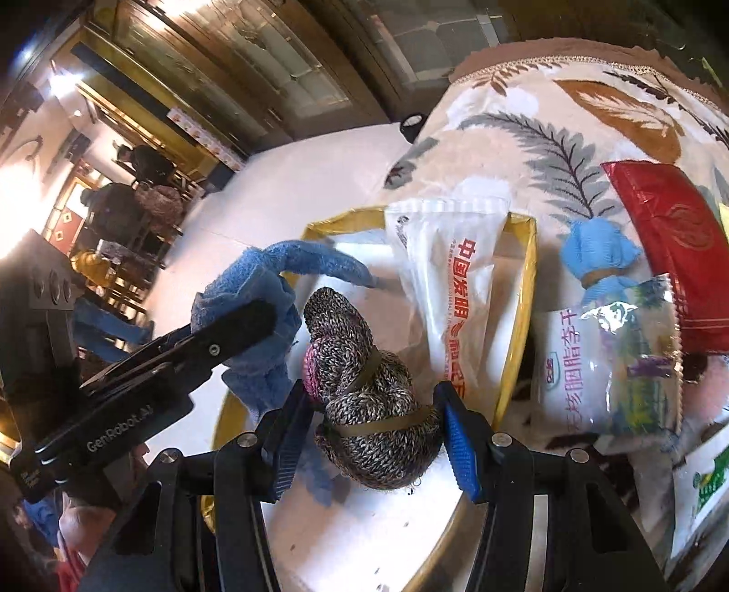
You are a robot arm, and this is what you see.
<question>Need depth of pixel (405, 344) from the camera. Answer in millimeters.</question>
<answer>That's 176 millimeters.</answer>
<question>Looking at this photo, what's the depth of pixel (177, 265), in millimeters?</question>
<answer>That's 1916 millimeters.</answer>
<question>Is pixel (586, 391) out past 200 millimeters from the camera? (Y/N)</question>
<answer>N</answer>
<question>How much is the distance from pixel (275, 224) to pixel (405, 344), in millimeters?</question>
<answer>Just about 1191 millimeters.</answer>
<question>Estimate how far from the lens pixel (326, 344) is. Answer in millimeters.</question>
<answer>I'd say 105 millimeters.</answer>
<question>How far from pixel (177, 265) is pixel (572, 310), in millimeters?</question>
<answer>They're about 2518 millimeters apart.</answer>
